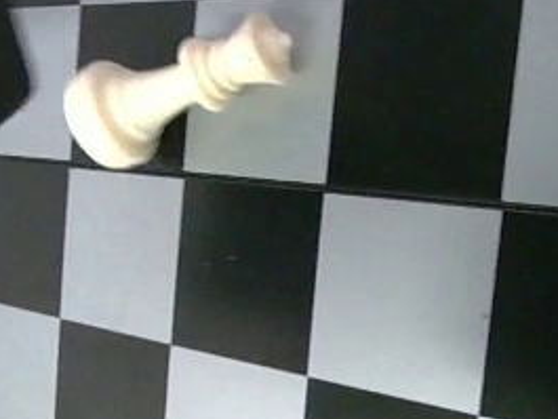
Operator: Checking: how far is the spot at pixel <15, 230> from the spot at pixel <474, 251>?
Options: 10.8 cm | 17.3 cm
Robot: 10.8 cm
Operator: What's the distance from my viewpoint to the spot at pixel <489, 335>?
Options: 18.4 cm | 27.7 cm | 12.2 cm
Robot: 12.2 cm
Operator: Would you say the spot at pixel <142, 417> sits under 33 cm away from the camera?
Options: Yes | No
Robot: Yes
